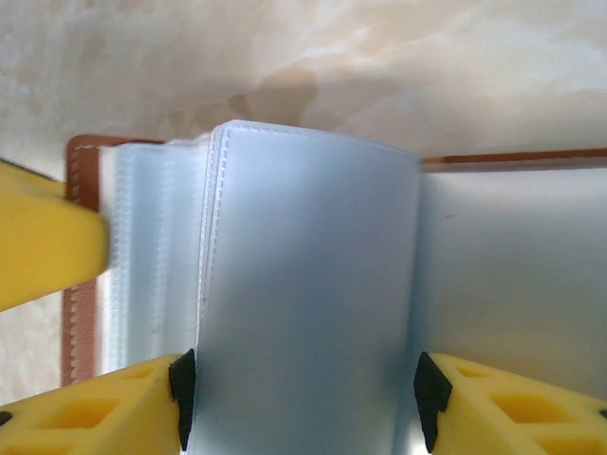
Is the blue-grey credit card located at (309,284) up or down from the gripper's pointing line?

Up.

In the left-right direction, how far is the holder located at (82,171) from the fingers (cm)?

Left 5.8 cm.

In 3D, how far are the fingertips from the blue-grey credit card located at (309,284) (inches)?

Approximately 0.9 in.

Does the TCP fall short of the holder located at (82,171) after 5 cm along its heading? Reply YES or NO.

NO.

